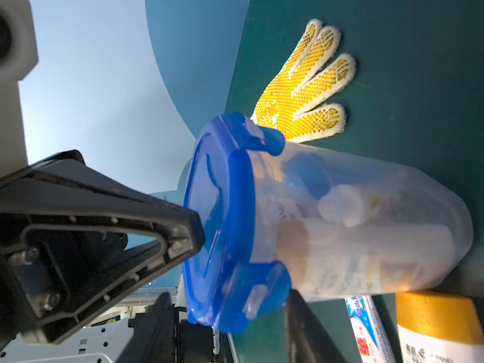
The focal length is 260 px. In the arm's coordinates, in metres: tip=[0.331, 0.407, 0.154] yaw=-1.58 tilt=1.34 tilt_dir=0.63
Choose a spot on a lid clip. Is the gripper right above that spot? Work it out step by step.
Lid clip: at (256, 297)
Going straight down, the gripper lands at: (241, 310)
Offset right in the image ≈ 0.006 m
Offset up in the image ≈ 0.004 m
Image right, in the arm's axes = (cos(yaw), sin(yaw)) = (cos(-1.58), sin(-1.58)) = (-0.009, -1.000)
Image up, in the arm's axes = (-sin(yaw), cos(yaw)) = (1.000, -0.009)
Move = offset right × image right + offset up × image up = 0.006 × (-0.009, -1.000) + 0.004 × (1.000, -0.009) = (0.004, -0.006) m
Goal = tip + move = (0.331, 0.407) + (0.004, -0.006) = (0.335, 0.401) m
Distance to move = √(0.004² + (-0.006)²) = 0.007 m
Lined up (within 0.02 m)? 0.007 < 0.02, so yes
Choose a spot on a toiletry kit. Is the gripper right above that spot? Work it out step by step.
Toiletry kit: at (341, 205)
Going straight down, the gripper lands at: (241, 310)
Offset right in the image ≈ 0.013 m
Offset up in the image ≈ 0.039 m
Image right, in the arm's axes = (cos(yaw), sin(yaw)) = (cos(-1.58), sin(-1.58)) = (-0.009, -1.000)
Image up, in the arm's axes = (-sin(yaw), cos(yaw)) = (1.000, -0.009)
Move = offset right × image right + offset up × image up = 0.013 × (-0.009, -1.000) + 0.039 × (1.000, -0.009) = (0.039, -0.013) m
Goal = tip + move = (0.331, 0.407) + (0.039, -0.013) = (0.370, 0.394) m
Distance to move = √(0.039² + (-0.013)²) = 0.041 m
Lined up (within 0.02 m)? 0.041 ≥ 0.02, so no
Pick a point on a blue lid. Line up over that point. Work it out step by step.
Blue lid: at (213, 192)
Going straight down, the gripper lands at: (241, 310)
Offset right in the image ≈ -0.001 m
Offset up in the image ≈ 0.042 m
Image right, in the arm's axes = (cos(yaw), sin(yaw)) = (cos(-1.58), sin(-1.58)) = (-0.009, -1.000)
Image up, in the arm's axes = (-sin(yaw), cos(yaw)) = (1.000, -0.009)
Move = offset right × image right + offset up × image up = -0.001 × (-0.009, -1.000) + 0.042 × (1.000, -0.009) = (0.042, 0.001) m
Goal = tip + move = (0.331, 0.407) + (0.042, 0.001) = (0.373, 0.408) m
Distance to move = √(0.042² + 0.001²) = 0.042 m
Lined up already (within 0.02 m)? 0.042 ≥ 0.02, so no
